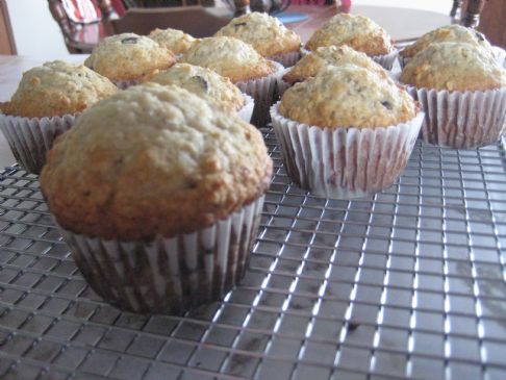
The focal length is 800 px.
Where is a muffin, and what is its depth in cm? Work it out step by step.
Position in the image: (157, 198)
Endpoints: (132, 87), (182, 312)
Span in pixels = √((182 − 132)² + (312 − 87)²) = 230 px
True span ≈ 7.2 cm
Distance from the camera = focal length × true span / span in pixels = 800 × 7.2 / 230 = 25.0 cm
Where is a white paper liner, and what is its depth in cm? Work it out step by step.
Position in the image: (169, 263)
Endpoints: (85, 278), (250, 251)
Span in pixels = √((250 − 85)² + (278 − 251)²) = 167 px
True span ≈ 5.3 cm
Distance from the camera = focal length × true span / span in pixels = 800 × 5.3 / 167 = 25.4 cm
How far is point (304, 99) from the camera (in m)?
0.31
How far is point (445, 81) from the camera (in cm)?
33.0
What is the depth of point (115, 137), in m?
0.25
